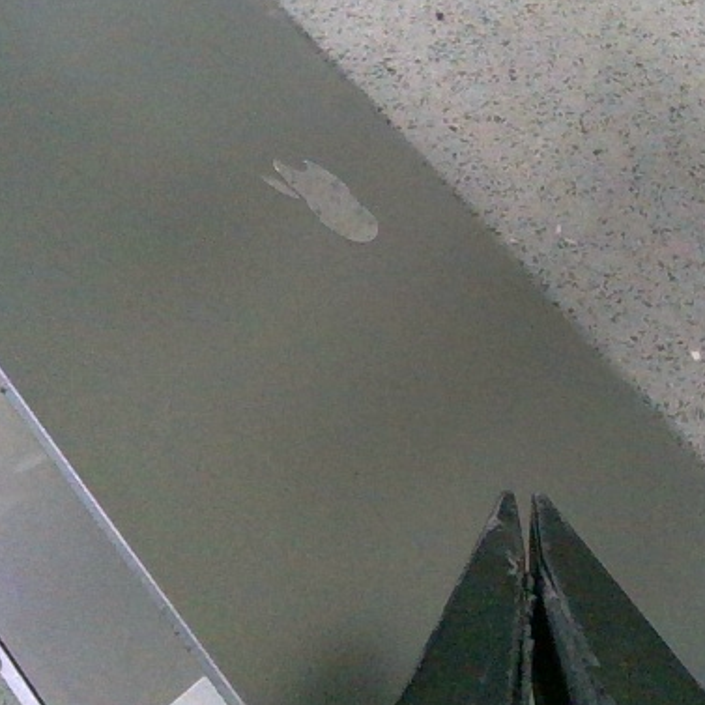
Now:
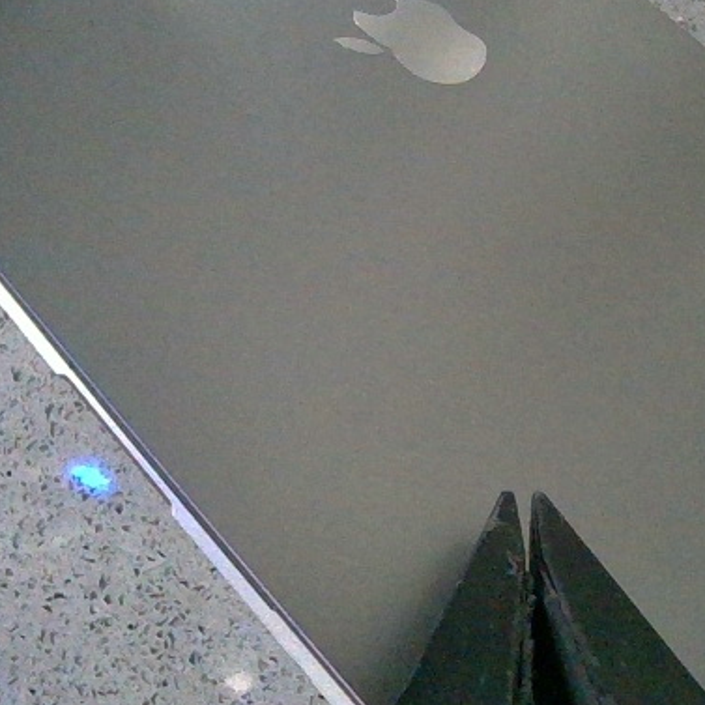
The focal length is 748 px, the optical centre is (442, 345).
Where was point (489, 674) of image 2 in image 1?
on the gripper
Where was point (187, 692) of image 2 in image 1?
out of view
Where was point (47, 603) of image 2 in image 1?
out of view
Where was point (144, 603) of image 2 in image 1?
out of view
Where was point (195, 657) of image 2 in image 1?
out of view
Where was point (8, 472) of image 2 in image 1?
out of view
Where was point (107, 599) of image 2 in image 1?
out of view
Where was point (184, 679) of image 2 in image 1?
out of view
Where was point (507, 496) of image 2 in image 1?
on the gripper
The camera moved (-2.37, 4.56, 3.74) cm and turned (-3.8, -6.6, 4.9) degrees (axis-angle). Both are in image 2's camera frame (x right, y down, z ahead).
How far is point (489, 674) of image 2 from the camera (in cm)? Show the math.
Match in image 1: it moves with the camera, so can't triangulate
Estimated depth: about 6.7 cm
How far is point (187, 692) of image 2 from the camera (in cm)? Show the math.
Match in image 1: out of view, so can't triangulate
Estimated depth: about 19.6 cm
